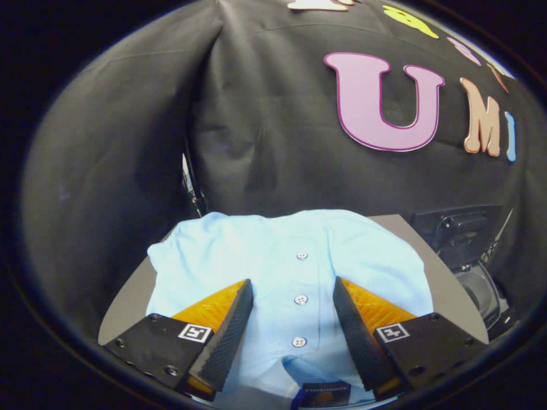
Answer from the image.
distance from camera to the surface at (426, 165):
0.373 m
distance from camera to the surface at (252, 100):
0.376 m
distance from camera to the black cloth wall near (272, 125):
0.405 m
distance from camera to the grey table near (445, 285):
0.105 m
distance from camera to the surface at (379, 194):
0.449 m
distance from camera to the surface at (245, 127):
0.411 m
